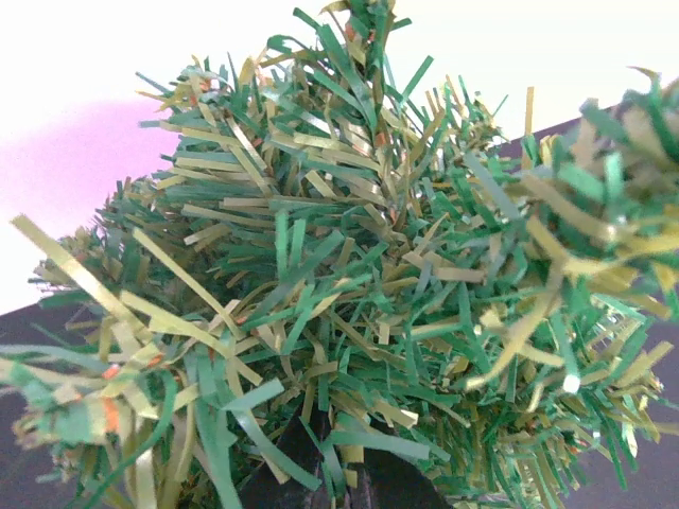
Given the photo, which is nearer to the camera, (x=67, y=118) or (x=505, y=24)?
(x=67, y=118)

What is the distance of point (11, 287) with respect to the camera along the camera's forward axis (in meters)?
0.334

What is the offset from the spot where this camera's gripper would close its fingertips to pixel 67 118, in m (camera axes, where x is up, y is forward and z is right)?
(0.113, 0.140, -0.157)

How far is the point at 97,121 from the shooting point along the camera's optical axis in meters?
0.247

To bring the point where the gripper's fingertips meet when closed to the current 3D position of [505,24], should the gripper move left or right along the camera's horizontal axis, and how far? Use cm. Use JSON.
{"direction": "right", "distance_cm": 14.2}

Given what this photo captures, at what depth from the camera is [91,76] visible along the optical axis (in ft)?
0.731

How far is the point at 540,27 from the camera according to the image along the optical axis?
1.259 ft

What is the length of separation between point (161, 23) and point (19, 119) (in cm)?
9.3

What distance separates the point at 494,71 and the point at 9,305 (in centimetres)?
48.7

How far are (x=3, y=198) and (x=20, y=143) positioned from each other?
0.048 meters

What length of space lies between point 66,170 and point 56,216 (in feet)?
0.155

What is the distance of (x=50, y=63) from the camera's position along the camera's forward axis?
8.14 inches

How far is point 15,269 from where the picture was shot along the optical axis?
31.9 cm

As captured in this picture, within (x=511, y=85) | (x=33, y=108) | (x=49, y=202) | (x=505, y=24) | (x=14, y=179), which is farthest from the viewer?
(x=511, y=85)

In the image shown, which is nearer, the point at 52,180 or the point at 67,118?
the point at 67,118

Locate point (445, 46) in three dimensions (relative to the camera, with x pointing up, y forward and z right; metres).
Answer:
(0.175, 0.342, 0.086)

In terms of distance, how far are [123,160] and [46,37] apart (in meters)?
0.093

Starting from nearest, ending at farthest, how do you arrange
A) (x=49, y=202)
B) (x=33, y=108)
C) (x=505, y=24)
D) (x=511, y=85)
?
(x=33, y=108) < (x=49, y=202) < (x=505, y=24) < (x=511, y=85)

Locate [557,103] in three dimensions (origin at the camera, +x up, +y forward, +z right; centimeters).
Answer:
(19.9, 53.2, 27.9)

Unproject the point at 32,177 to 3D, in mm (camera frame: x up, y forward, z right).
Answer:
(50, 257, -193)

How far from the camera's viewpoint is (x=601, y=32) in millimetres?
441

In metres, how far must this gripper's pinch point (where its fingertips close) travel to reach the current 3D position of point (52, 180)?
0.266

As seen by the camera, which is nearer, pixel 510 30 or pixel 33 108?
pixel 33 108

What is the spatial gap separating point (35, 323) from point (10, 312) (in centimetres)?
2.3

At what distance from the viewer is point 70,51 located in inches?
8.15

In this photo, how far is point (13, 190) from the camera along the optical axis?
25.8 centimetres
